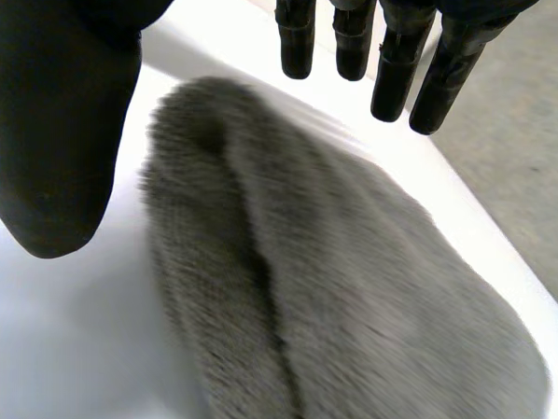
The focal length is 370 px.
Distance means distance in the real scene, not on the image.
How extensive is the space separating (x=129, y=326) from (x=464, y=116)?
748 mm

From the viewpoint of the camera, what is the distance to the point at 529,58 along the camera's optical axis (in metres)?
0.64

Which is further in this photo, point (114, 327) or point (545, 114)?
point (545, 114)

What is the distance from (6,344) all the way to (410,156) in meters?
0.57

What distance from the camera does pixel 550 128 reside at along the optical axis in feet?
1.96

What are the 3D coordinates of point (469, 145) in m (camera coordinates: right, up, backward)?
(0.364, 0.123, -0.697)

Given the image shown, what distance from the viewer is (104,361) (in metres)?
0.13

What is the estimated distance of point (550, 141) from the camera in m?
0.59

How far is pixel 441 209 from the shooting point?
503mm

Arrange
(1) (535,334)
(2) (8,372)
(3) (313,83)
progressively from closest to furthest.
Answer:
(2) (8,372)
(1) (535,334)
(3) (313,83)

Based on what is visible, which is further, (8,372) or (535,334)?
(535,334)

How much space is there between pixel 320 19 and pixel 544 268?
22.21 inches

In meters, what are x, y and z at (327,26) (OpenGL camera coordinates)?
(0.092, 0.344, -0.688)

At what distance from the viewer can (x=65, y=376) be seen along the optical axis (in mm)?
124

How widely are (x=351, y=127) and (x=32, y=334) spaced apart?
448 millimetres

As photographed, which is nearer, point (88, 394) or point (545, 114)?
point (88, 394)

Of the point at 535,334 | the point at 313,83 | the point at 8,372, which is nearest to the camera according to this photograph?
the point at 8,372

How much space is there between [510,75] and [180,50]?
0.61 m

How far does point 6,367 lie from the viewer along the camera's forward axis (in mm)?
117

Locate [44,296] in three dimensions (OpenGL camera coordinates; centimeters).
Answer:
(-8.8, -3.3, -13.7)

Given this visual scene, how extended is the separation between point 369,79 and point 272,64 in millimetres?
370

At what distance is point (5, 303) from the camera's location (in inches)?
5.06

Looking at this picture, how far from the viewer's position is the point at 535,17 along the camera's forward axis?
2.124ft
